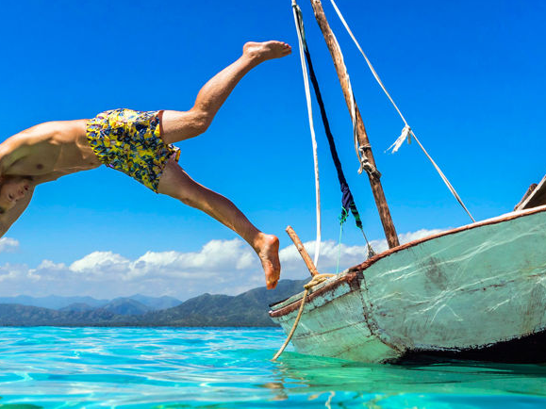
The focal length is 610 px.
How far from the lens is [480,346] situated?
607cm

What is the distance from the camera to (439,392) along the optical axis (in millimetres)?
4412

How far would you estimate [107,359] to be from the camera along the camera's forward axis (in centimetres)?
776

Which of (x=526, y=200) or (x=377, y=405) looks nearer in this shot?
(x=377, y=405)

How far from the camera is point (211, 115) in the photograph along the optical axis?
5.53m

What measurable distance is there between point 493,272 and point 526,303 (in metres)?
0.50

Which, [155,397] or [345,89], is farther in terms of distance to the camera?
[345,89]

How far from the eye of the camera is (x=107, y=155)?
5.70 metres

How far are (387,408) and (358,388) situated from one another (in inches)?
33.7

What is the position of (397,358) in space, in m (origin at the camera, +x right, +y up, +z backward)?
(1.23, -1.55, -6.29)

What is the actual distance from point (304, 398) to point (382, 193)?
14.8 feet

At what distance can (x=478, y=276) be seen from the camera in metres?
5.51

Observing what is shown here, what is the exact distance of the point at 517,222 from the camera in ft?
17.3

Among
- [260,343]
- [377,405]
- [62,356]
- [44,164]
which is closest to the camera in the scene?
[377,405]

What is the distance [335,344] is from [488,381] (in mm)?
2001

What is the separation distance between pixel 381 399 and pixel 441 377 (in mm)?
1421

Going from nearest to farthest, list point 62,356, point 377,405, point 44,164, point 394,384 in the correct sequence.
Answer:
point 377,405 < point 394,384 < point 44,164 < point 62,356

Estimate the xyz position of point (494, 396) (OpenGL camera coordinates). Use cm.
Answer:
(148, -130, -430)

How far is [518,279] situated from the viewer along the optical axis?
5529mm

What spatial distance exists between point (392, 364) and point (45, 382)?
3441 millimetres

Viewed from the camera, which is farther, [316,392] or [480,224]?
[480,224]

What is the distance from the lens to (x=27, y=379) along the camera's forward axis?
16.7ft

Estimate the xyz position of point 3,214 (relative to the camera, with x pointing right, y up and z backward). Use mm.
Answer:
(-3008, -107, -6503)
